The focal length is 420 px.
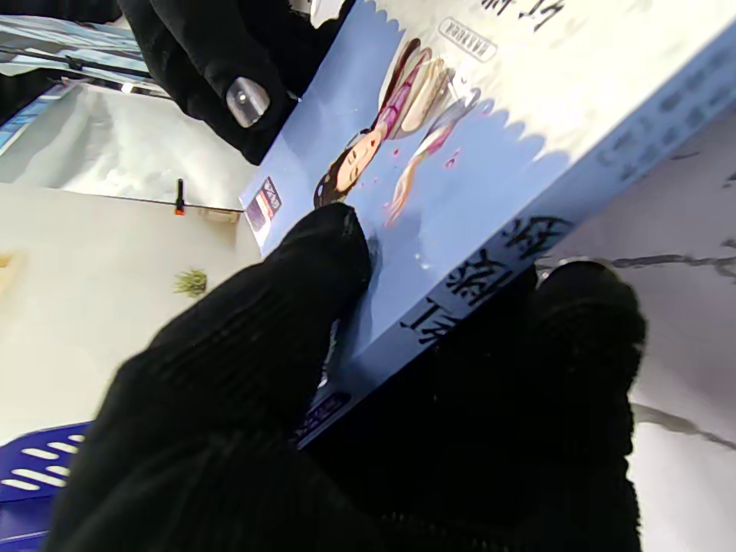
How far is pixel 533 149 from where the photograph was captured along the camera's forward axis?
0.080 meters

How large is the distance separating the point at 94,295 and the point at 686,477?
94.9 centimetres

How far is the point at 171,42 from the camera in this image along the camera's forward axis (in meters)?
0.183

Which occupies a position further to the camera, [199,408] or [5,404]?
[5,404]

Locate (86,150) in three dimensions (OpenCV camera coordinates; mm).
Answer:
(-1511, -672, 2287)

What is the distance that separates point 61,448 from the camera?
342 mm

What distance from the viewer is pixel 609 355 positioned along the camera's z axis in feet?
0.231

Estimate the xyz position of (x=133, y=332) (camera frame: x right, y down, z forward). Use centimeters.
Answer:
(-43.6, 10.5, 78.4)

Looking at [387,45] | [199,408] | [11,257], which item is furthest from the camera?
[11,257]

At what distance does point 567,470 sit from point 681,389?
2.62 inches

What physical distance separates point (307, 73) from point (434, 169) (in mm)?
127

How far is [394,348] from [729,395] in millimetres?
90

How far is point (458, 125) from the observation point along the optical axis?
0.102 m

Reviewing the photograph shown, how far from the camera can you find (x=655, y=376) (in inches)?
4.88

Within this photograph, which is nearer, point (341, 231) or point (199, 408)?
point (199, 408)

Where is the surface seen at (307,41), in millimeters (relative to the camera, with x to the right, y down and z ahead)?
(-28, -110, 200)

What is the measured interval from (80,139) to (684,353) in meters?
2.911

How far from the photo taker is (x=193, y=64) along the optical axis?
18.5 cm

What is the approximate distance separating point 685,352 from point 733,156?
0.178ft

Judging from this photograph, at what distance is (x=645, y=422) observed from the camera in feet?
0.411

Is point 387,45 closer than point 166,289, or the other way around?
point 387,45

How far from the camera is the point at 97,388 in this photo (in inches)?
26.85

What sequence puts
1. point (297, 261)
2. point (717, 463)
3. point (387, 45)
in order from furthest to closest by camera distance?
point (387, 45) > point (717, 463) > point (297, 261)
